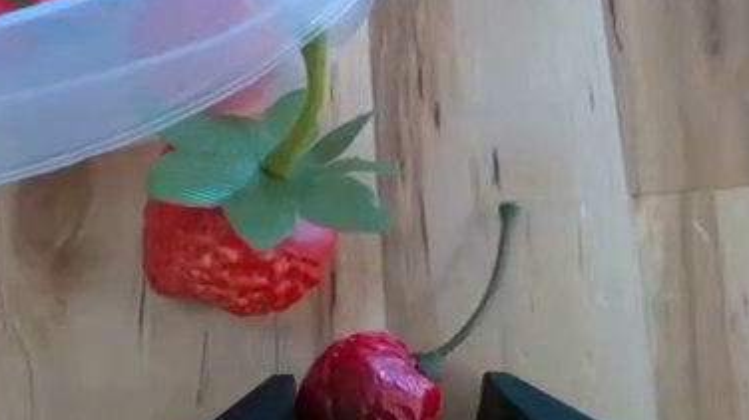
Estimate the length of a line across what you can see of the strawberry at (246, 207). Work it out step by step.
Physical size: about 4.5 cm
Endpoints: (144, 271), (352, 142)
Apparent size = sqrt((352 - 144)^2 + (271 - 142)^2) = 245 px
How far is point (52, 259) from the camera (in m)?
0.128
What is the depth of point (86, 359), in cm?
12.3
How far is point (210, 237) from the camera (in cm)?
10.6
